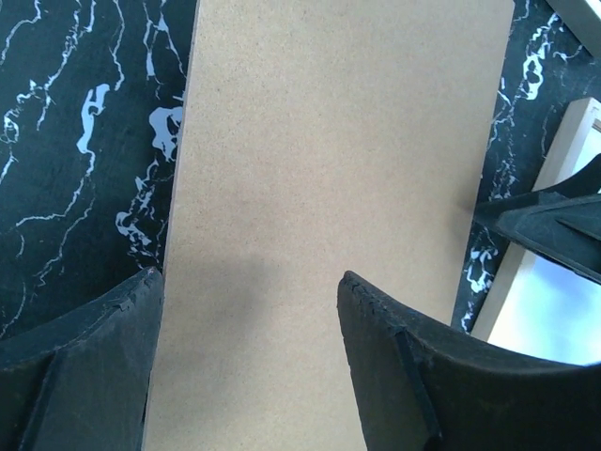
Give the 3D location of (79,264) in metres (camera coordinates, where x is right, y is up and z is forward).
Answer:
(-0.161, -0.028, 0.279)

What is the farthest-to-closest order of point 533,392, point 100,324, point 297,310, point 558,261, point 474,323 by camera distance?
point 474,323, point 558,261, point 297,310, point 100,324, point 533,392

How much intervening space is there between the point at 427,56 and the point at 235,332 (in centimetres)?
21.8

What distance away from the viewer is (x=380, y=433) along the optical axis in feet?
0.338

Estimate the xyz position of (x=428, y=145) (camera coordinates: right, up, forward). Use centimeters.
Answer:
(8.9, 5.7, 29.7)

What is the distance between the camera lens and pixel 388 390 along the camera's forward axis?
0.097 meters

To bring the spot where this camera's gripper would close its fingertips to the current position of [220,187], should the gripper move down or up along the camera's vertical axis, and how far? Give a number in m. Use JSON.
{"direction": "up", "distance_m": 0.035}

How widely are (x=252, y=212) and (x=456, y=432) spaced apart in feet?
0.408

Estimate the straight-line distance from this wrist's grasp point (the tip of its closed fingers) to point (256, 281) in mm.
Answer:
35

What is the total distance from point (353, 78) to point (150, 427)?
0.652 feet

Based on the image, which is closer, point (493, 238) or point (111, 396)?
point (111, 396)

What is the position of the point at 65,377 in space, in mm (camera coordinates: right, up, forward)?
(-42, -27, 68)

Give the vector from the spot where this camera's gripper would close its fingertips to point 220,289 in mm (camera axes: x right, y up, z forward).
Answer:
(-16, -8, 21)

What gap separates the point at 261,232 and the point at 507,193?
314 mm

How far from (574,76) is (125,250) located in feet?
1.486

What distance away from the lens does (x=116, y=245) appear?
28.7cm

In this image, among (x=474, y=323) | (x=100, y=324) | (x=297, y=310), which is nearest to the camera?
(x=100, y=324)

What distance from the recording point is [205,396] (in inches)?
6.92

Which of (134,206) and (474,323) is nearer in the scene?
(134,206)

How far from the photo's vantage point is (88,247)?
280 mm

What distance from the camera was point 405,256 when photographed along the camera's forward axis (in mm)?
287

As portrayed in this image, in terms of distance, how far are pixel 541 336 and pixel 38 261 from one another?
465 mm

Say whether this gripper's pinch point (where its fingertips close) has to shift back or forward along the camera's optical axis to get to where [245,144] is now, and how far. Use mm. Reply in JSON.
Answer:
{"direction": "forward", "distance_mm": 20}

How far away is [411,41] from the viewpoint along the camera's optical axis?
263mm

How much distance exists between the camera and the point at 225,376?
0.180 meters

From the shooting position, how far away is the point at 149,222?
0.966 ft
